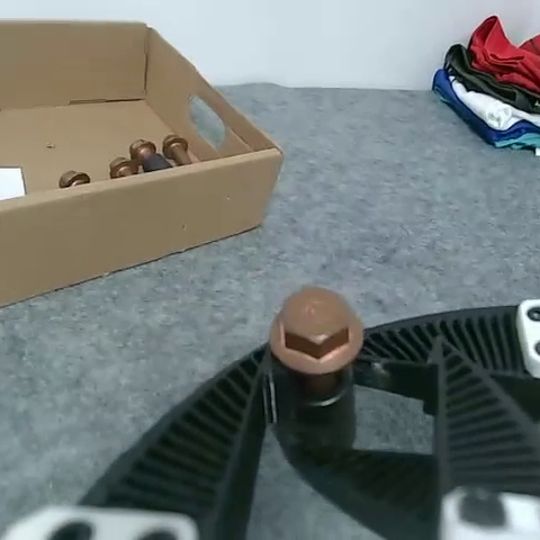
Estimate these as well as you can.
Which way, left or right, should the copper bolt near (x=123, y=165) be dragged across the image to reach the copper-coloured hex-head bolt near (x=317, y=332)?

right

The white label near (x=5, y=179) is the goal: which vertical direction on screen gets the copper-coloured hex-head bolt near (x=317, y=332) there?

up

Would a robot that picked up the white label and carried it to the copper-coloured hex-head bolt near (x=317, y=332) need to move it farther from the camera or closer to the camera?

closer

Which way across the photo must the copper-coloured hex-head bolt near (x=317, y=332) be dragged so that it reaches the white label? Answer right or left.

left

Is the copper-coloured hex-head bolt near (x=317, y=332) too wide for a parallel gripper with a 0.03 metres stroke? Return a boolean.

false

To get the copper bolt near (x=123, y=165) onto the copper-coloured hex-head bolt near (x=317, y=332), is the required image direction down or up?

down

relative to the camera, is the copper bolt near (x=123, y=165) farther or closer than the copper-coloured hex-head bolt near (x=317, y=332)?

farther

